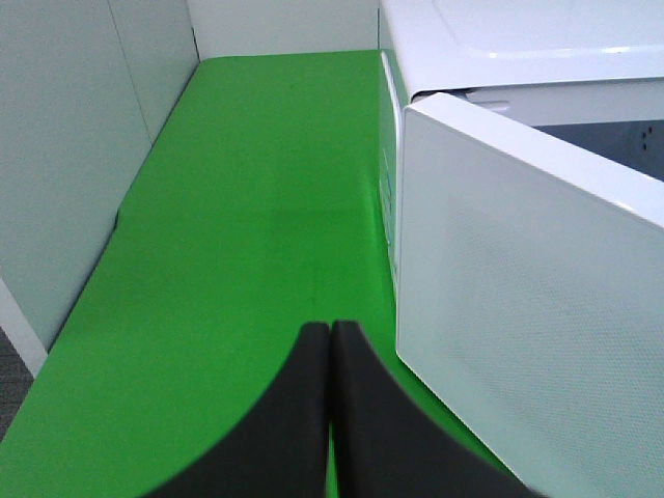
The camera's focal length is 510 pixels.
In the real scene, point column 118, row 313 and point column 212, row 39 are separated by 80.6 cm, point to point.
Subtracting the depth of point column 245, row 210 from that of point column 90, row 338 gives -16.9 cm.
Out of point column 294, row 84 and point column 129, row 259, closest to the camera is point column 129, row 259.
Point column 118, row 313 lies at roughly 55.7 cm from the camera.
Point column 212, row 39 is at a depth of 117.3 cm.
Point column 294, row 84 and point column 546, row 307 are 84.7 cm apart.
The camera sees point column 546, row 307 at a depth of 29.2 cm.
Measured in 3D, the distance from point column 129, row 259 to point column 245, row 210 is 16.0 cm.
